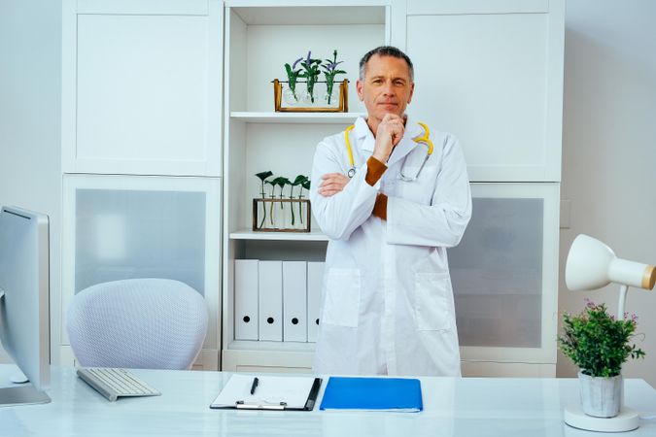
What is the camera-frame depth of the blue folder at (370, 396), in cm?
183.4
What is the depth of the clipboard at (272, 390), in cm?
184.8
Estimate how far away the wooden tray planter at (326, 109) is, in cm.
324.8
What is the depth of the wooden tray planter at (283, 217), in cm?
337.7
